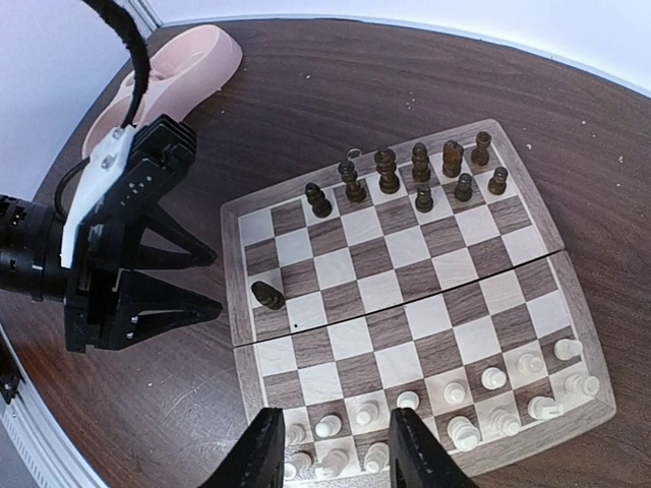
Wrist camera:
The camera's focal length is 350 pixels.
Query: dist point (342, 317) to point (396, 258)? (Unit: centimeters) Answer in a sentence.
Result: The actual distance between point (342, 317) and point (396, 258) is close to 6.3 cm.
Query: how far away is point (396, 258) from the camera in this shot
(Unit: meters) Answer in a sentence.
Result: The camera is separated from point (396, 258) by 0.271 m.
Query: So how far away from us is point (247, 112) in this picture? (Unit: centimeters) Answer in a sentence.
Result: Looking through the camera, point (247, 112) is about 41.4 cm away.
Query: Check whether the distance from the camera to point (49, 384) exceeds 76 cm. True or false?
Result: false
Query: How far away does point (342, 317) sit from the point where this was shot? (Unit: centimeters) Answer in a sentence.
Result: From where the picture was taken, point (342, 317) is about 26.4 cm away.
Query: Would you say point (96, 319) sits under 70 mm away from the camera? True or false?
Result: false
